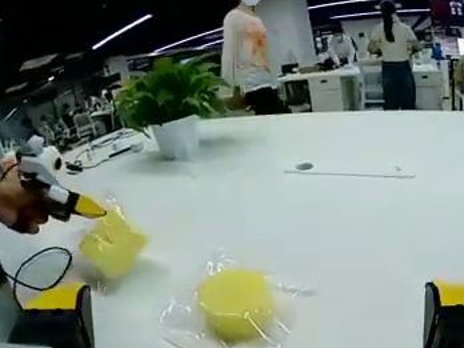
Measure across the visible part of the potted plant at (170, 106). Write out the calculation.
Physical span ≈ 27.6 cm
Endpoints: (150, 130), (207, 64)
Span in the image = √((207 − 150)² + (130 − 64)²) = 87 px
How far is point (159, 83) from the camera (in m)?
0.77
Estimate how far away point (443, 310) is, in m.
0.07
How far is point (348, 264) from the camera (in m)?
0.32
